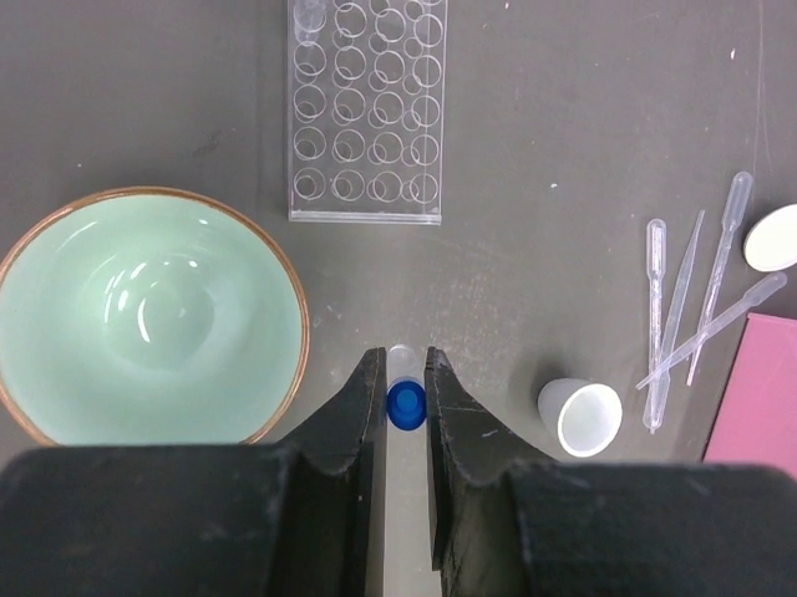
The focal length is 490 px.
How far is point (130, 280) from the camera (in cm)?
22.2
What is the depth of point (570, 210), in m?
0.31
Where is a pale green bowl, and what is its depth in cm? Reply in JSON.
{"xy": [153, 311], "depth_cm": 23.2}
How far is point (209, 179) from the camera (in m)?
0.25
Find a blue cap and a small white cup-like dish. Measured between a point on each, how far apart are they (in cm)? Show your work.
Blue cap: pixel (405, 394), depth ≈ 13.2 cm
Small white cup-like dish: pixel (579, 411), depth ≈ 31.5 cm
Gap across the image ≈ 12.3 cm
Depth gap = 31.5 - 13.2 = 18.3 cm
Distance = sqrt(gap across the image^2 + depth gap^2) = sqrt(12.3^2 + 18.3^2) = 22.0 cm
